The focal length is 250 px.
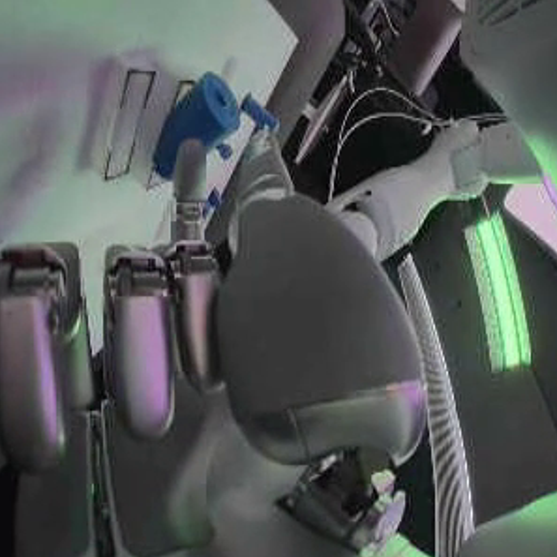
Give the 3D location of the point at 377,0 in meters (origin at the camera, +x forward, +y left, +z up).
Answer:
(0.930, -0.578, 1.086)

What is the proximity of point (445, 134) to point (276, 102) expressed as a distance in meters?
0.35

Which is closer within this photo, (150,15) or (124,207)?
(150,15)

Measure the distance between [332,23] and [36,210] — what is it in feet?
1.76

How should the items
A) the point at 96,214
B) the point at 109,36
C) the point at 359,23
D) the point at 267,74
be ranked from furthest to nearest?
the point at 359,23
the point at 267,74
the point at 96,214
the point at 109,36

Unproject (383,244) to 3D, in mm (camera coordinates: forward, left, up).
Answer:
(392, -169, 38)

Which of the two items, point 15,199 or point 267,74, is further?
point 267,74

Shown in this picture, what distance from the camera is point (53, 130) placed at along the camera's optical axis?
74 millimetres

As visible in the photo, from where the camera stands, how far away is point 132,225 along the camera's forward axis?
0.19 metres

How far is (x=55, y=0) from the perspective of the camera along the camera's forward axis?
0.04 meters

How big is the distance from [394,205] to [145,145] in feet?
1.27

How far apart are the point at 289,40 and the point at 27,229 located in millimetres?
318

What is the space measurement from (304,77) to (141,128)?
17.05 inches

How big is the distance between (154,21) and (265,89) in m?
0.22

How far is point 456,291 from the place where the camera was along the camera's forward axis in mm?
2233

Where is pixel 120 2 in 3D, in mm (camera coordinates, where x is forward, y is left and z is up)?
(65, 64, 93)

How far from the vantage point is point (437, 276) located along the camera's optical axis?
2.53 meters

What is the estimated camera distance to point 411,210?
40.6cm

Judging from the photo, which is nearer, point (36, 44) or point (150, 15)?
point (36, 44)

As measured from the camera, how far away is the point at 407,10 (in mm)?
999

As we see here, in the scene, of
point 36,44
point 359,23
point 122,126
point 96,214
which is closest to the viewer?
point 36,44

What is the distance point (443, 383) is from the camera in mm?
1929

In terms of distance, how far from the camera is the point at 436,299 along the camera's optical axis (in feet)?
8.03
